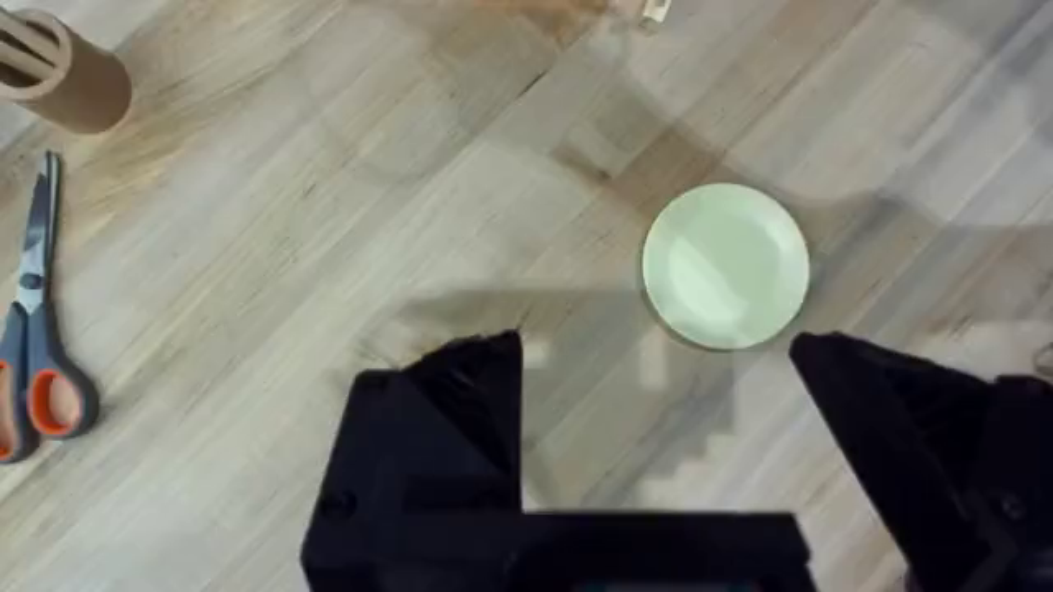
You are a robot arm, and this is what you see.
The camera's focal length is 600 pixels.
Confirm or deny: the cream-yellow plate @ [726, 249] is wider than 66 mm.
yes
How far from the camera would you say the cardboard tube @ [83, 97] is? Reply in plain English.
The cardboard tube @ [83, 97] sits about 390 mm away.
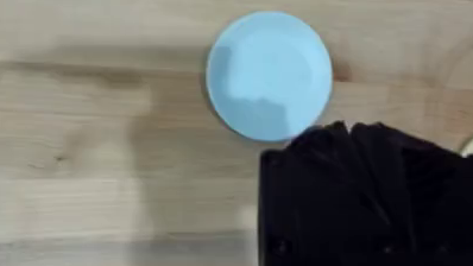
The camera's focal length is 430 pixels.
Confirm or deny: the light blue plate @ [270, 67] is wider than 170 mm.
no
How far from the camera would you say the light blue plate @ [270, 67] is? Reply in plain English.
The light blue plate @ [270, 67] sits about 382 mm away.
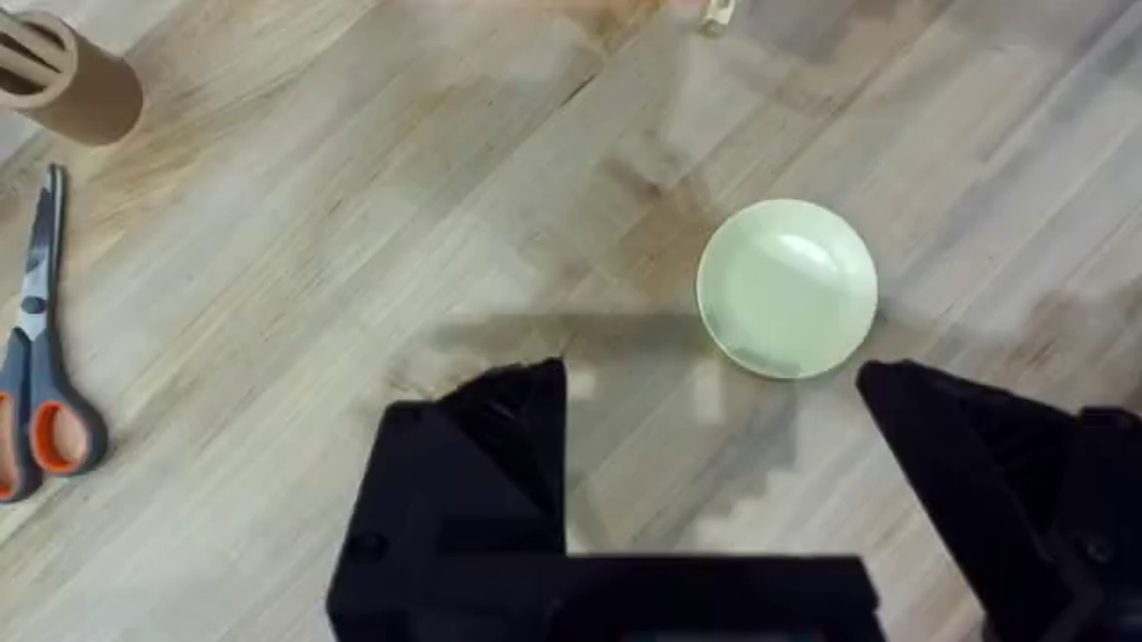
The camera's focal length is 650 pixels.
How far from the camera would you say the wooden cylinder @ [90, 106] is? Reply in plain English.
The wooden cylinder @ [90, 106] sits about 390 mm away.
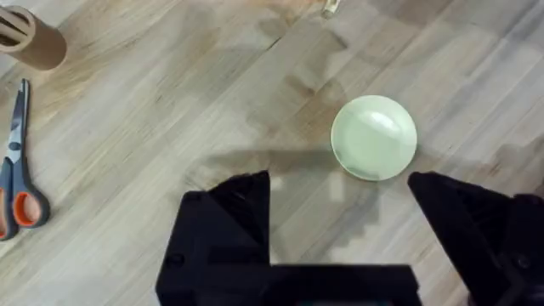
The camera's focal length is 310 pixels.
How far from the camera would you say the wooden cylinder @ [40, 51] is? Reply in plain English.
The wooden cylinder @ [40, 51] sits about 388 mm away.
